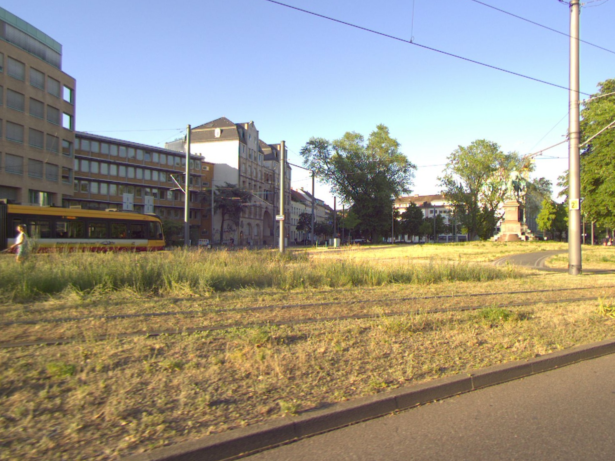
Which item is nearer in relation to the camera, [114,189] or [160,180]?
[114,189]

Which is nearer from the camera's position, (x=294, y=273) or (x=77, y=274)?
(x=77, y=274)

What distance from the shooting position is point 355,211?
243 ft

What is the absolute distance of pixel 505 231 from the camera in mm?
60365

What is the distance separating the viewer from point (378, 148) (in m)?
73.0

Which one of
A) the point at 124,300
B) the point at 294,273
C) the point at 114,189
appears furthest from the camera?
the point at 114,189

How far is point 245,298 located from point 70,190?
55345mm

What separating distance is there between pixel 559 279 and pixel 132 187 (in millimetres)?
64853

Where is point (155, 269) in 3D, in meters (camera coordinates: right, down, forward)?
(-3.59, 0.88, 9.38)

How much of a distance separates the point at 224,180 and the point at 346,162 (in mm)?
23283

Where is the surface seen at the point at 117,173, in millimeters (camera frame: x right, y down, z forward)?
(-30861, -8820, 64471)

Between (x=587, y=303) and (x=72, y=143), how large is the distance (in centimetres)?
6073

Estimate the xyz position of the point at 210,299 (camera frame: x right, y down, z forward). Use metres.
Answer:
(-2.03, 1.37, 8.39)

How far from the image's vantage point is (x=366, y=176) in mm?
73390

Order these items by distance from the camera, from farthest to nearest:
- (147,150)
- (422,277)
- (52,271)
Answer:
1. (147,150)
2. (422,277)
3. (52,271)

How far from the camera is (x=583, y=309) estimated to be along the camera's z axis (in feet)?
26.6

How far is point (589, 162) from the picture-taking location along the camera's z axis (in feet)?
134

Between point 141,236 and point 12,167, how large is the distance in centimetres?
2425

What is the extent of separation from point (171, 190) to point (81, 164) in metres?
15.0

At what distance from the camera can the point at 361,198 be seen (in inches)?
2882

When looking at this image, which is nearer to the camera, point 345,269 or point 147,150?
point 345,269

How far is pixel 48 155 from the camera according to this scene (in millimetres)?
49617

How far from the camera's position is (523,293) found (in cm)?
1063
